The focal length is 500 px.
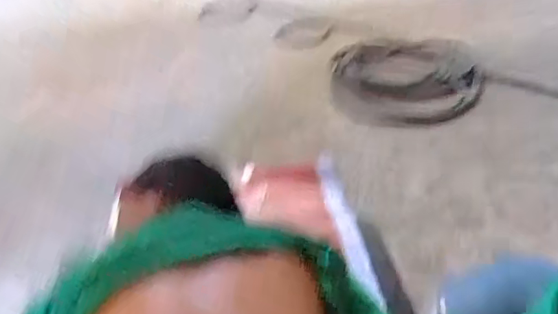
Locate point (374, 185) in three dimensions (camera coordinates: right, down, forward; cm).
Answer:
(22.7, 6.7, 119.7)

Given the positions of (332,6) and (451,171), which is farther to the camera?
(332,6)

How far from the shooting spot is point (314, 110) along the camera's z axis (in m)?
1.518

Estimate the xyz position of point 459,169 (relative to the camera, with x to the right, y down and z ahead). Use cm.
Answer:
(43.5, 3.0, 121.7)

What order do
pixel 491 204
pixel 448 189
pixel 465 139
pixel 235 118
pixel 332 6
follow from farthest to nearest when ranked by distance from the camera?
pixel 332 6
pixel 235 118
pixel 465 139
pixel 448 189
pixel 491 204

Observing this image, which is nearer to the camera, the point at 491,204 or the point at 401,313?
the point at 401,313

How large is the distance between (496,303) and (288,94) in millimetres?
859

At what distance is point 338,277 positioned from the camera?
2.350ft

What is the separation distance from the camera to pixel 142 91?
1635 mm

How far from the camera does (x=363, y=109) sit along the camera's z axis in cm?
151.4

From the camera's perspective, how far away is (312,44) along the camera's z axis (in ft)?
7.237

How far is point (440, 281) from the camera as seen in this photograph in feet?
3.005

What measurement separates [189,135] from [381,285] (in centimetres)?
97.2

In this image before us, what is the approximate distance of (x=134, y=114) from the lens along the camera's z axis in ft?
5.478

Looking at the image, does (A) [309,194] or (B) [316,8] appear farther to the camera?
(B) [316,8]

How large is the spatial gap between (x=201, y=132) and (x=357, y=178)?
67.2 centimetres

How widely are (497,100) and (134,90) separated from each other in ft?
3.687

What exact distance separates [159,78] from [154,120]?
0.497 ft

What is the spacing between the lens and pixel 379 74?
175.3 centimetres

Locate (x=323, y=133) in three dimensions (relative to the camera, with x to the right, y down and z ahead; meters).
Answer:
(0.140, -0.074, 1.571)

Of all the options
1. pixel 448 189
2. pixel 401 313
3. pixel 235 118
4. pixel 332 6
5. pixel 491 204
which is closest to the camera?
pixel 401 313

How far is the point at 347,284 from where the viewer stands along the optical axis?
723 millimetres

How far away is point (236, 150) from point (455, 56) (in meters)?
0.787
